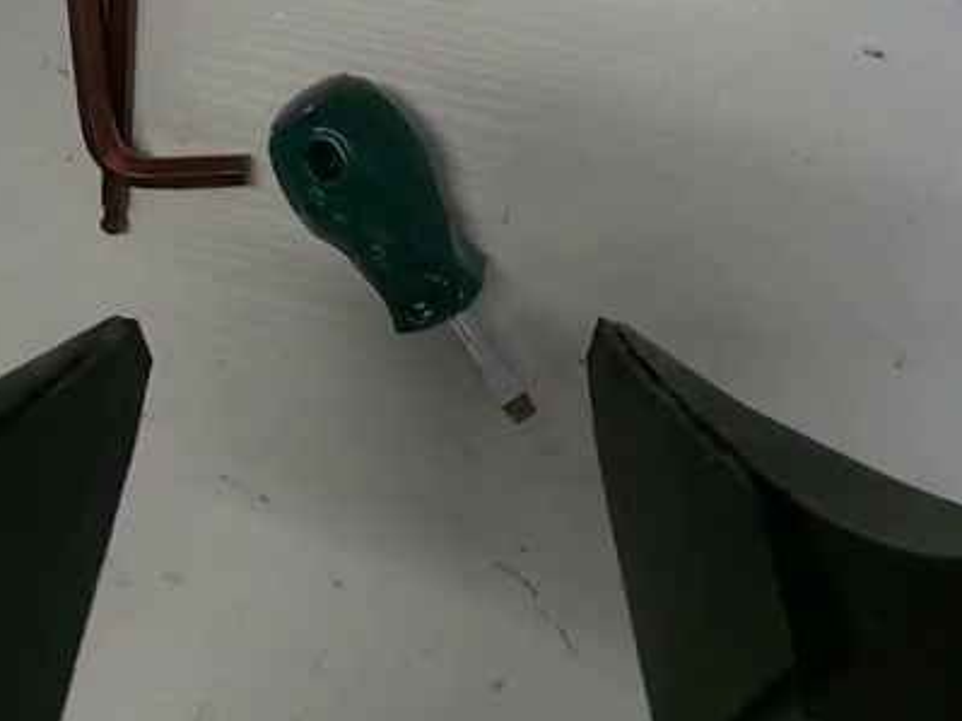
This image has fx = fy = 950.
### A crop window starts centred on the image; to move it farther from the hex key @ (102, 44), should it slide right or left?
right

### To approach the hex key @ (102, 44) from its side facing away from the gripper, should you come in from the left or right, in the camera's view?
left

